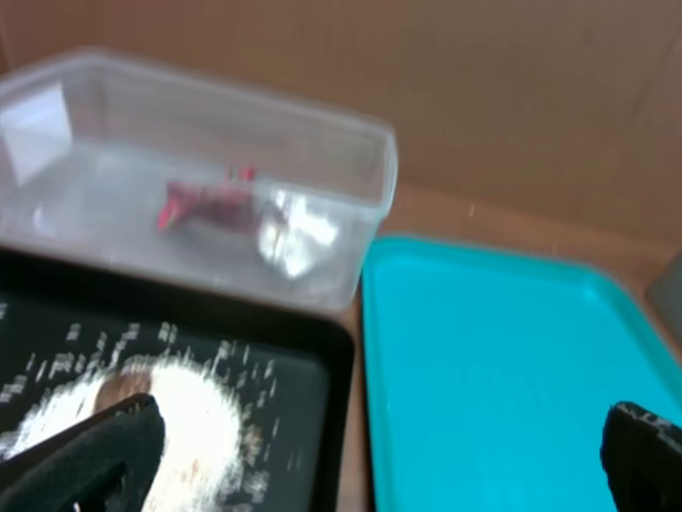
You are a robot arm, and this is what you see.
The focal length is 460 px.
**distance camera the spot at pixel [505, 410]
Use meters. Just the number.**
0.344

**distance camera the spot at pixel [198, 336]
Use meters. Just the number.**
0.346

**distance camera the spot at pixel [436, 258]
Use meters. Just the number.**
0.483

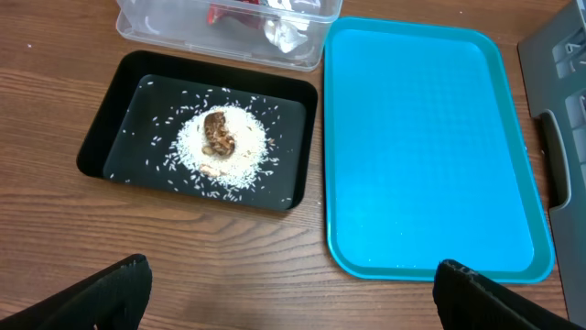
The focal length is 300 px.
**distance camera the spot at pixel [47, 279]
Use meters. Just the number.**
0.330

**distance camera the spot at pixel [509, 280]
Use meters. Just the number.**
0.372

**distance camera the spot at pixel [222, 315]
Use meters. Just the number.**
0.336

